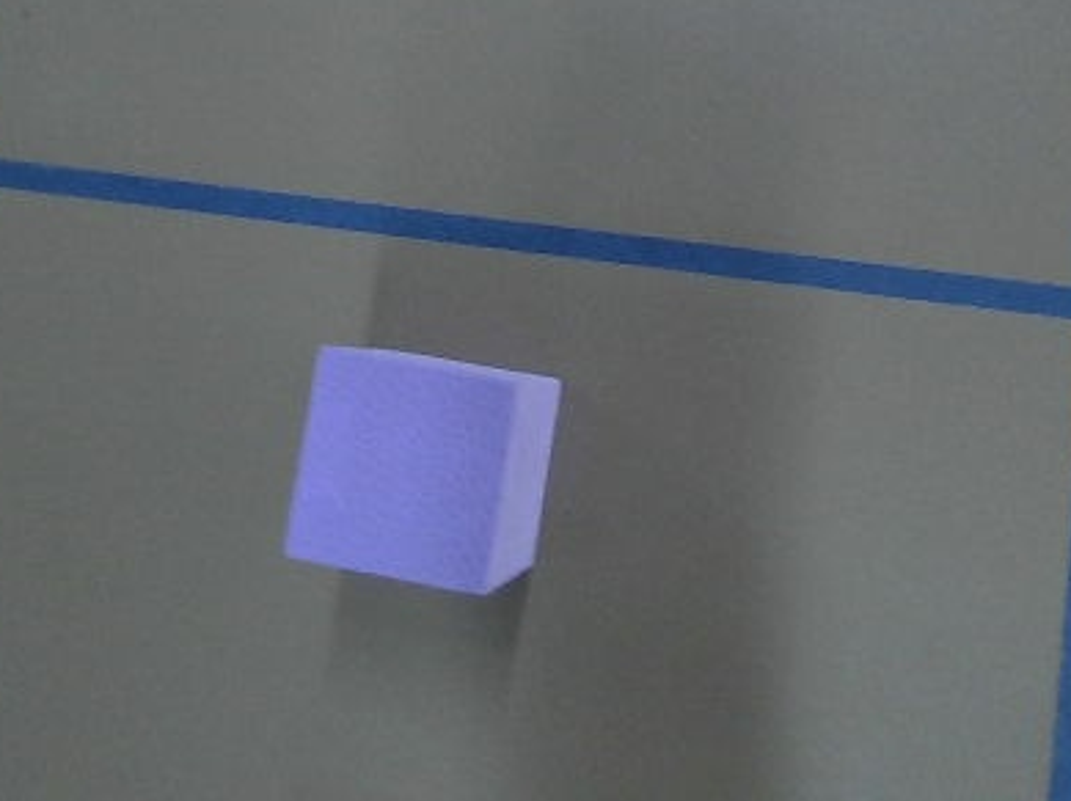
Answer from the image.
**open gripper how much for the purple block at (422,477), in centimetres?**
Approximately 7.7 centimetres

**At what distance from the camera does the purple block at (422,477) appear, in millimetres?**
Approximately 362 millimetres

